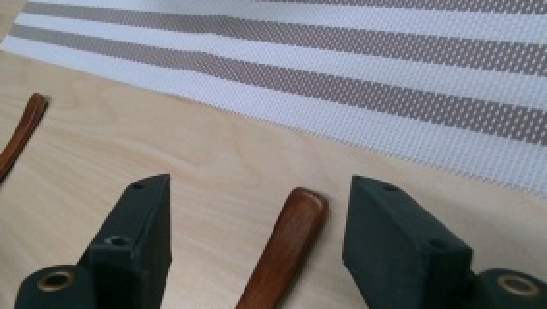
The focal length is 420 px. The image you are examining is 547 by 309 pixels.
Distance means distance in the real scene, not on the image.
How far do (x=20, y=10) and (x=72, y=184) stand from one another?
212 millimetres

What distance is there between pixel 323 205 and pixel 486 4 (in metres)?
0.09

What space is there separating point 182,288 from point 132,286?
0.10 meters

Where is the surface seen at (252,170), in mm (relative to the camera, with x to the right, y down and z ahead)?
(-9, 7, 176)

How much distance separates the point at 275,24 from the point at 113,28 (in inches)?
4.81

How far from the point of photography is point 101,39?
0.27 m

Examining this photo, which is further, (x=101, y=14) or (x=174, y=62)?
(x=101, y=14)

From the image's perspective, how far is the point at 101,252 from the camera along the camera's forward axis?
0.219 ft

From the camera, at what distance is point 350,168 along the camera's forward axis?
0.16 meters

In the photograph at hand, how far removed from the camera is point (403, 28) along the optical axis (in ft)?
0.57

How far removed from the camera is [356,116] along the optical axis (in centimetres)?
16.6

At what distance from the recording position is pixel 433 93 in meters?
0.16

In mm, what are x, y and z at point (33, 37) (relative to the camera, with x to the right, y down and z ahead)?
(-186, -92, 309)

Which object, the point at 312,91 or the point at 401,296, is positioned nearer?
the point at 401,296

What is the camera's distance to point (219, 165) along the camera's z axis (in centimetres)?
18.4

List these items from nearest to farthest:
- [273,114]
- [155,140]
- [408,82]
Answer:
[408,82]
[273,114]
[155,140]

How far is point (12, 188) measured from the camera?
0.802 ft

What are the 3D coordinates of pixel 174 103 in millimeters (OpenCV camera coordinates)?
(-51, -26, 212)

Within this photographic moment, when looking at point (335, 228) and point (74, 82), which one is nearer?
point (335, 228)

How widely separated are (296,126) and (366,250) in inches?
3.48

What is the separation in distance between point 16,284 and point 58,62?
152mm

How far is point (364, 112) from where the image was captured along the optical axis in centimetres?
16.5

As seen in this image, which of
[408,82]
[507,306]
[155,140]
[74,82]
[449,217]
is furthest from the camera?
[74,82]
